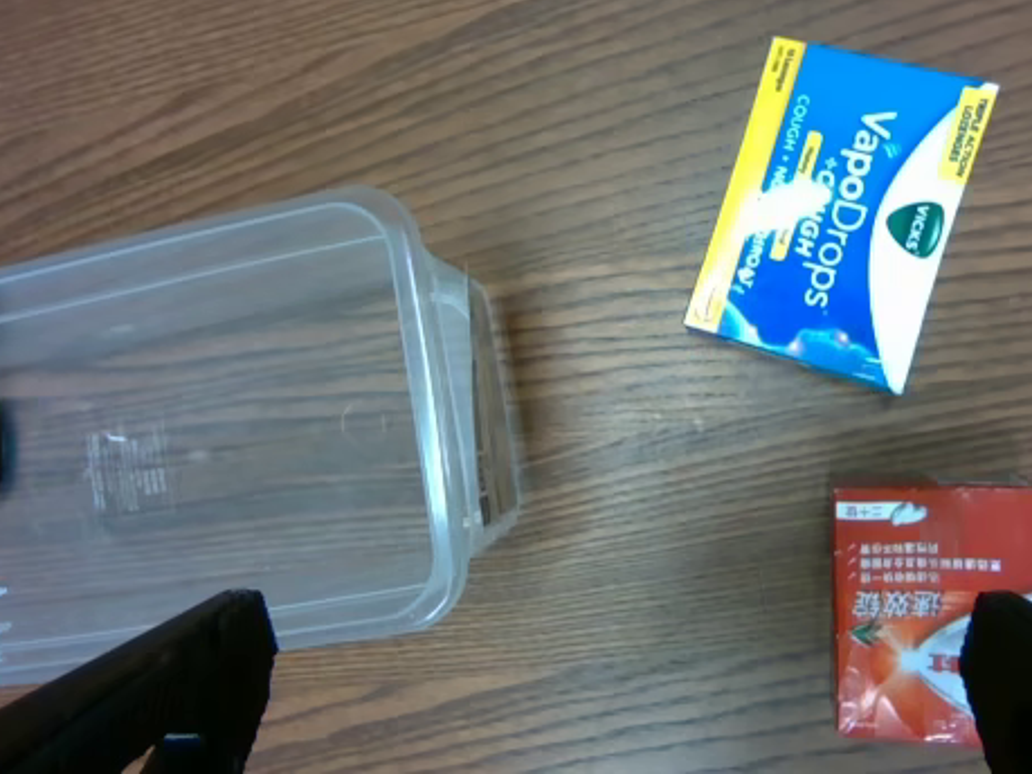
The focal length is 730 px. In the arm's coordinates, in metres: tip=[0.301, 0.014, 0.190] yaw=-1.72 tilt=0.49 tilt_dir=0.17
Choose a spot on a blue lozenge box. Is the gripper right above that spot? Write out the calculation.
Blue lozenge box: at (866, 122)
Spot straight below the gripper: (691, 469)
Gap right in the picture: about 0.064 m
Gap up in the picture: about 0.127 m
Picture right, in the arm's axes = (cos(yaw), sin(yaw)) = (cos(-1.72), sin(-1.72)) = (-0.149, -0.989)
Picture up, in the arm's axes = (-sin(yaw), cos(yaw)) = (0.989, -0.149)
Move = gap right * picture right + gap up * picture up = 0.064 * (-0.149, -0.989) + 0.127 * (0.989, -0.149) = (0.116, -0.082) m
New position = tip + move = (0.301, 0.014) + (0.116, -0.082) = (0.417, -0.068) m
Distance to move = sqrt(0.116^2 + (-0.082)^2) = 0.142 m
Lined up (within 0.02 m)? 0.142 >= 0.02, so no
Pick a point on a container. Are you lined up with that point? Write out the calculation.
Container: at (237, 367)
Spot straight below the gripper: (691, 469)
Gap right in the picture: about -0.208 m
Gap up in the picture: about 0.040 m
Picture right, in the arm's axes = (cos(yaw), sin(yaw)) = (cos(-1.72), sin(-1.72)) = (-0.149, -0.989)
Picture up, in the arm's axes = (-sin(yaw), cos(yaw)) = (0.989, -0.149)
Move = gap right * picture right + gap up * picture up = -0.208 * (-0.149, -0.989) + 0.040 * (0.989, -0.149) = (0.071, 0.200) m
New position = tip + move = (0.301, 0.014) + (0.071, 0.200) = (0.372, 0.214) m
Distance to move = sqrt(0.071^2 + 0.200^2) = 0.212 m
Lined up (within 0.02 m)? 0.212 >= 0.02, so no
